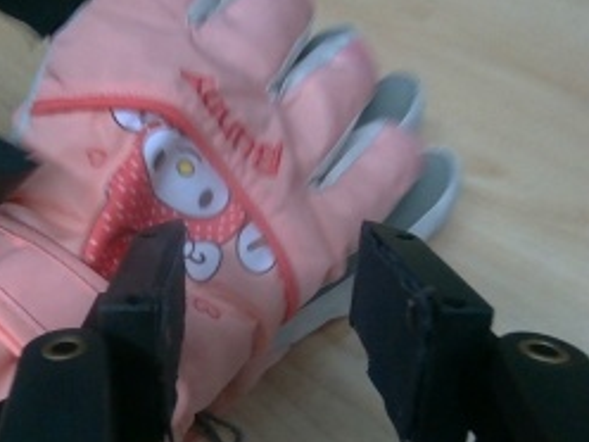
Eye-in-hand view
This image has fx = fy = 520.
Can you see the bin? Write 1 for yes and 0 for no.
0
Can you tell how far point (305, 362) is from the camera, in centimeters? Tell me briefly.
Approximately 17.6 centimetres.
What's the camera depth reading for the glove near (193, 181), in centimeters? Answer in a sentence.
It's about 11.4 centimetres away.
